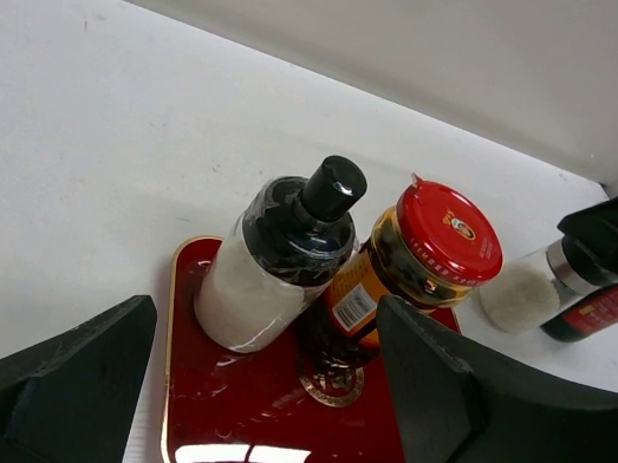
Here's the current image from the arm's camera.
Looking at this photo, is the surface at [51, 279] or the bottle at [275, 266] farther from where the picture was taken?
The surface at [51, 279]
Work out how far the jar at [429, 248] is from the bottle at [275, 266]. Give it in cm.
Approximately 7.6cm
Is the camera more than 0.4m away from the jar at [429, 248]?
No
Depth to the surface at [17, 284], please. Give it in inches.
Approximately 10.1in
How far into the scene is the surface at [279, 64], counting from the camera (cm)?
Approximately 54.0cm
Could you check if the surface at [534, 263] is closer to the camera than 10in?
No
